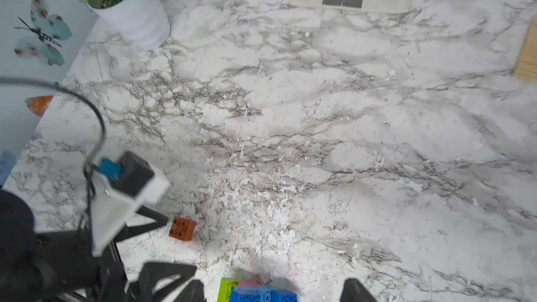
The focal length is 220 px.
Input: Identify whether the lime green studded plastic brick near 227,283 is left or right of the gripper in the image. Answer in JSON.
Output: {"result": "left"}
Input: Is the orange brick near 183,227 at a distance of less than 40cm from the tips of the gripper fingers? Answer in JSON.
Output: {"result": true}
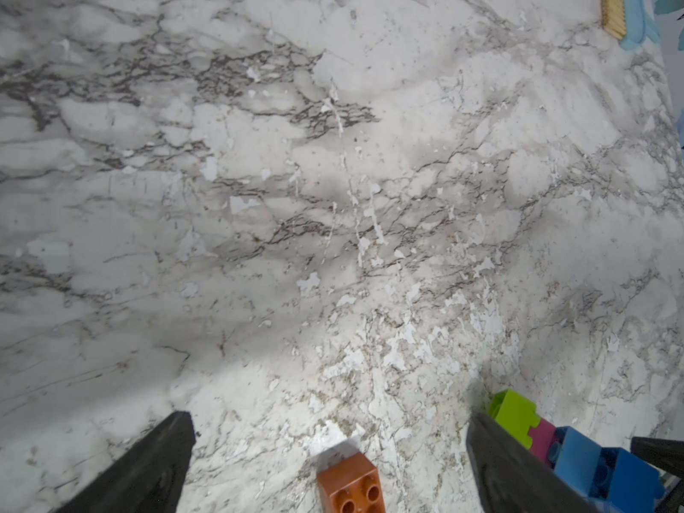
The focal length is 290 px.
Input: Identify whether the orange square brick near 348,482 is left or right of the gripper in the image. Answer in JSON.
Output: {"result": "right"}
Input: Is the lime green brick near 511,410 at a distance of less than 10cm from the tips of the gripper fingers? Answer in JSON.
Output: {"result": false}
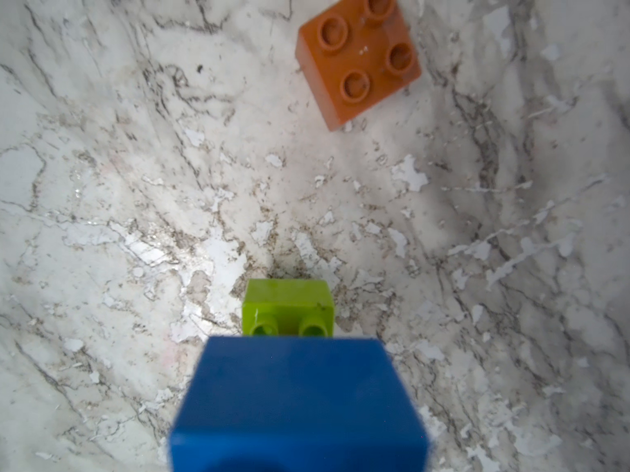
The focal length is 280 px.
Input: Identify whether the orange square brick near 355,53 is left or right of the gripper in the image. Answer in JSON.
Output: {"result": "right"}
